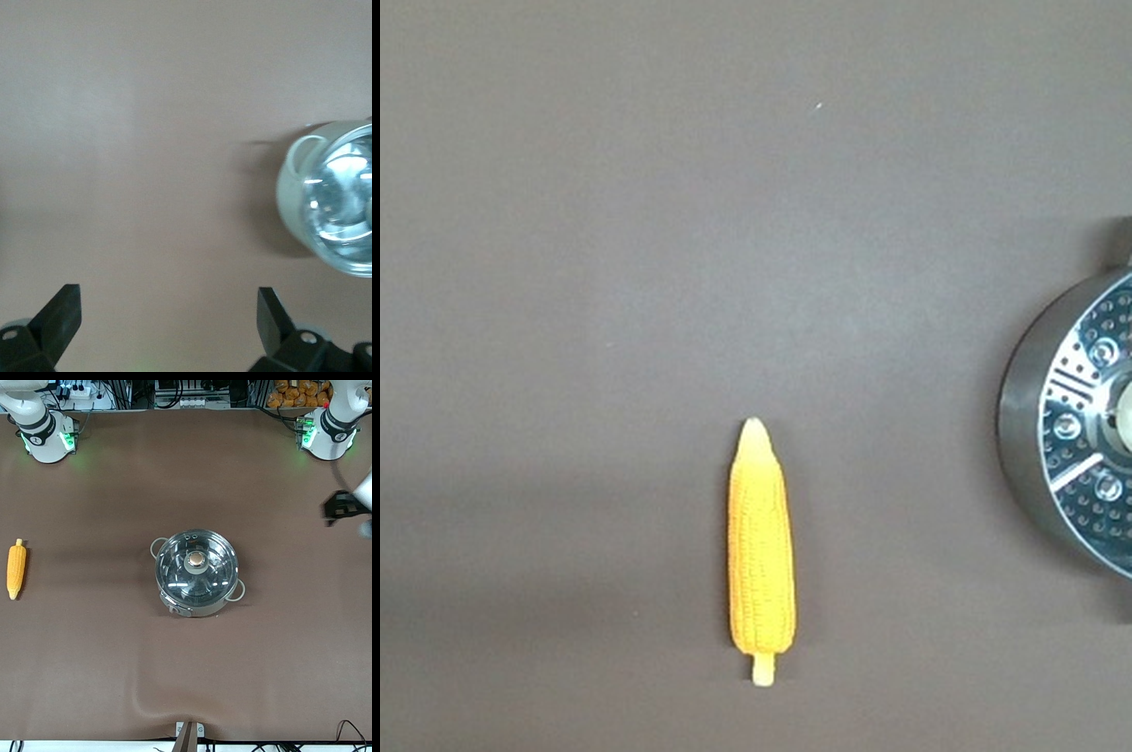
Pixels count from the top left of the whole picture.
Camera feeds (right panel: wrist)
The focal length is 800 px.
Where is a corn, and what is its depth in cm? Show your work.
Position in the image: (762, 551)
Edge pixels: (762, 423), (762, 684)
Size in the image = 684 - 423 = 261 px
True size: about 21.0 cm
Depth = focal length * true size / size in the image = 800 * 21.0 / 261 = 64.4 cm
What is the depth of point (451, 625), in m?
0.657
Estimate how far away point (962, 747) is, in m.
0.665
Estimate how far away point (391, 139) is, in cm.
60.4
